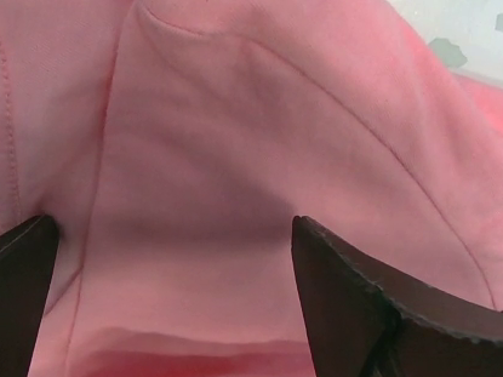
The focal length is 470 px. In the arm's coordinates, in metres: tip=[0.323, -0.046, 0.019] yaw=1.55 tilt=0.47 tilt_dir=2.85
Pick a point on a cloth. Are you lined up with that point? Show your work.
Cloth: pixel (161, 69)
Where the gripper would land: (172, 224)
Error right in the picture: about -0.003 m
Error up in the picture: about 0.050 m
Picture right, in the arm's axes = (cos(yaw), sin(yaw)) = (cos(1.55), sin(1.55)) = (0.021, 1.000)
Picture up, in the arm's axes = (-sin(yaw), cos(yaw)) = (-1.000, 0.021)
Move = error right * picture right + error up * picture up = -0.003 * (0.021, 1.000) + 0.050 * (-1.000, 0.021) = (-0.050, -0.002) m
Target = tip + move = (0.323, -0.046) + (-0.050, -0.002) = (0.273, -0.048) m
Length of the move = sqrt((-0.050)^2 + (-0.002)^2) = 0.050 m
Lined up (within 0.02 m)? 0.050 >= 0.02, so no
